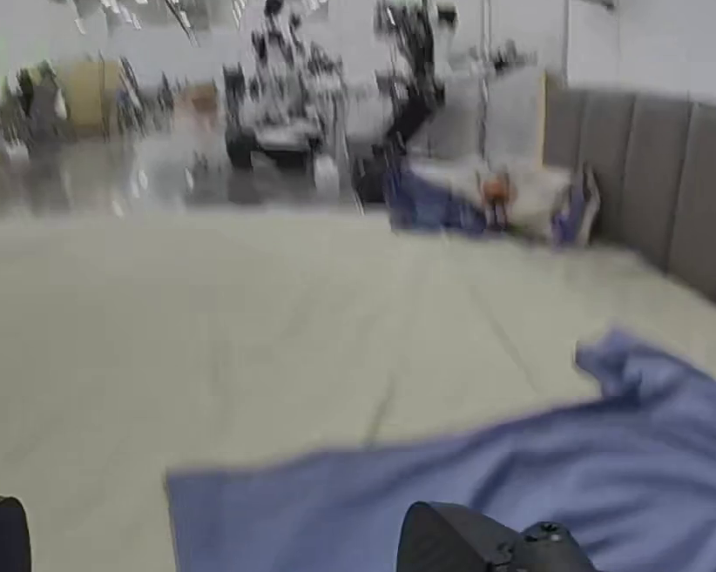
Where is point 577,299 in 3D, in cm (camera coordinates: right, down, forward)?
(36.7, 2.2, 78.6)

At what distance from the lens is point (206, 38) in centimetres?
663.3

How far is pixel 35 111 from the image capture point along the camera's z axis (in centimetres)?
538.8

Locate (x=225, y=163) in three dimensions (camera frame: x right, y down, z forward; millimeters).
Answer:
(-1198, -1152, 4383)

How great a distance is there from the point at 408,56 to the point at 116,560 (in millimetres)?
2899

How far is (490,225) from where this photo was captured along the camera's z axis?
43.38 inches

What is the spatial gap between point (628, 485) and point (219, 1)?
788.9cm

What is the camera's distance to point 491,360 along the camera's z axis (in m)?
0.581

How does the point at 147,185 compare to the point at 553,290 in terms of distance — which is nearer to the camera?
the point at 553,290

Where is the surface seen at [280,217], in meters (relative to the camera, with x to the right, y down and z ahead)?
(-0.172, -0.157, 1.109)

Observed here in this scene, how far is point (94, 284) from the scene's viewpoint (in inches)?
26.43

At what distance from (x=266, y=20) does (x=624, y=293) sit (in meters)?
3.936

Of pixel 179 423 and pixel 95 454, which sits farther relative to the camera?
pixel 179 423

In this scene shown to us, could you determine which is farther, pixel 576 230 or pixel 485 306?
pixel 576 230

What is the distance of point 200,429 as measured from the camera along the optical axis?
16.08 inches

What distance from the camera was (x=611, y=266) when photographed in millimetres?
962

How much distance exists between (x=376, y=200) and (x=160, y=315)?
226.4 centimetres

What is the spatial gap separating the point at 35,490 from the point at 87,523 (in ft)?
0.190

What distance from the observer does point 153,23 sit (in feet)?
20.738

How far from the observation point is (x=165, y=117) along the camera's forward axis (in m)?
6.720

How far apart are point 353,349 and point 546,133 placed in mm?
984

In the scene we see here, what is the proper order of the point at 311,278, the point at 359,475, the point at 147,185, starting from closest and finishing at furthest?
the point at 359,475, the point at 311,278, the point at 147,185

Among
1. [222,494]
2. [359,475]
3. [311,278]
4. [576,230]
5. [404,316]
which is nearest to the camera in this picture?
[222,494]
